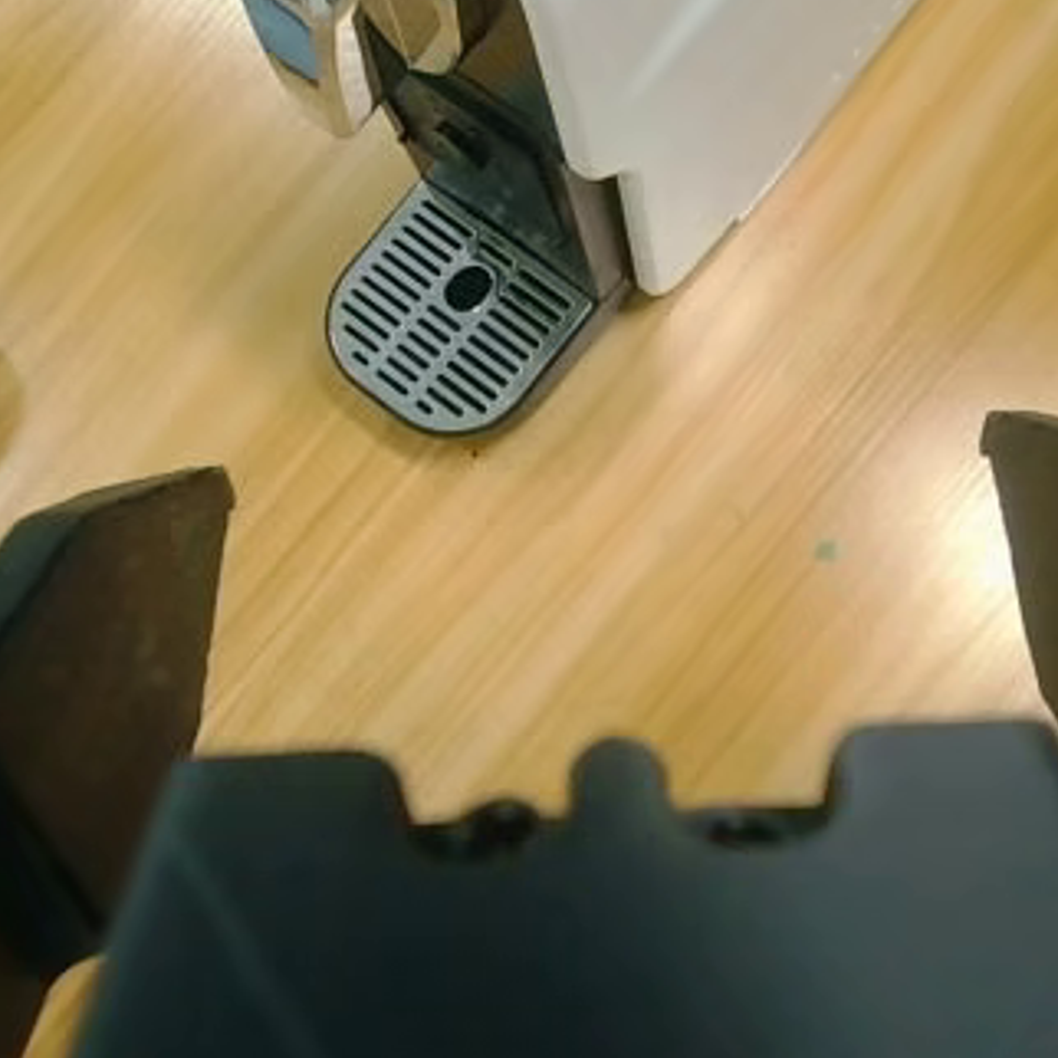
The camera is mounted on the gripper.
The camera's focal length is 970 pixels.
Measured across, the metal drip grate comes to 3.3 inches.
